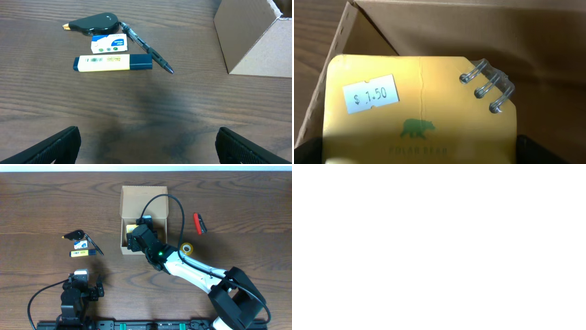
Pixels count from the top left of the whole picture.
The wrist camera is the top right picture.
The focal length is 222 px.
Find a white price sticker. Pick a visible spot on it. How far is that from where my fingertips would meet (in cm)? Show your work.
Where the fingertips would meet: pixel (415, 155), depth ≈ 9.5 cm
White price sticker: pixel (370, 94), depth ≈ 8.8 cm
Ahead = object depth - fingertip depth = 8.8 - 9.5 = -0.7 cm
Right of the fingertips ≈ -1.8 cm
Down from the fingertips ≈ -2.6 cm
Straight-line distance = √(ahead² + right² + down²) = √((-0.7)² + (-1.8)² + (-2.6)²) = 3.2 cm
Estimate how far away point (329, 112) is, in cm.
8.6
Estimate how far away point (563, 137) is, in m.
0.167
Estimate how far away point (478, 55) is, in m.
0.164
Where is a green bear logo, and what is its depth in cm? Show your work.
Pixel: (417, 129)
Edge pixels: (402, 127), (433, 130)
Span in the image = √((433 - 402)² + (130 - 127)²) = 31 px
Real span ≈ 1.2 cm
Distance = focal length × real span / span in the image = 222 × 1.2 / 31 = 8.6 cm
